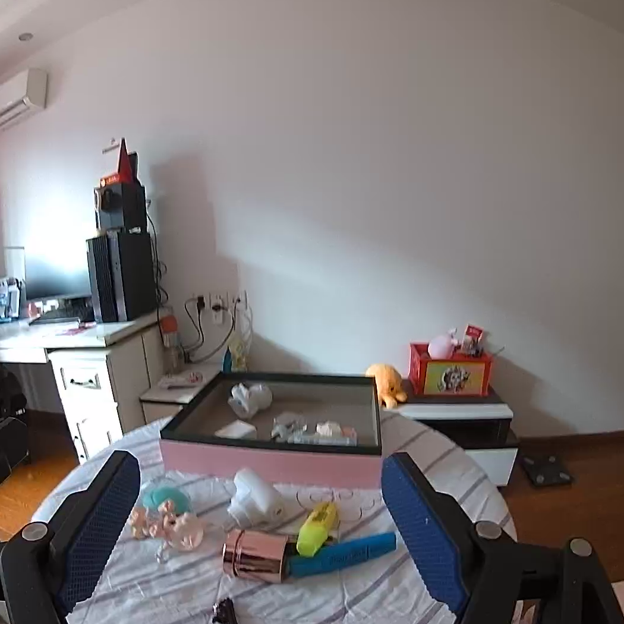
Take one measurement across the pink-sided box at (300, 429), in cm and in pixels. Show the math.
Physical size ≈ 30.5 cm
Endpoints: (166, 425), (379, 432)
Apparent size = √((379 - 166)² + (432 - 425)²) = 213 px
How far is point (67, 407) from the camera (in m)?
1.34
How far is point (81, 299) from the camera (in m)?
1.69
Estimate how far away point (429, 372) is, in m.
1.31
